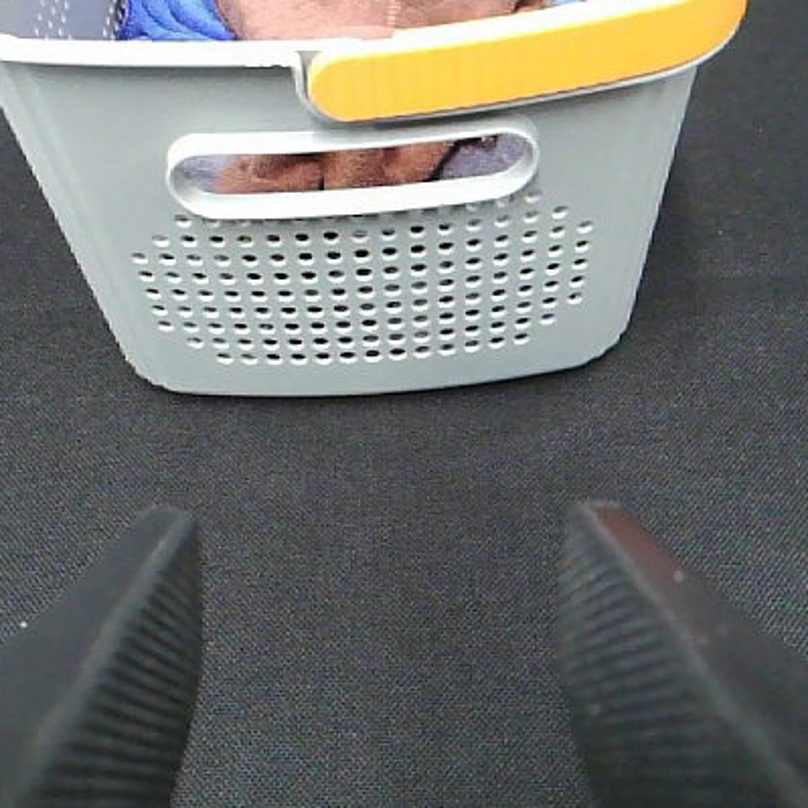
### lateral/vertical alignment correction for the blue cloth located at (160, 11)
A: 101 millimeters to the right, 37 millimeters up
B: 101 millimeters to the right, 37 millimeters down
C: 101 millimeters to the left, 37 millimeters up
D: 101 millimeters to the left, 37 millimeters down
C

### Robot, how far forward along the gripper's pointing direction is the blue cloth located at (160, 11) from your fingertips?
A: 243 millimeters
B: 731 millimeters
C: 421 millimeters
C

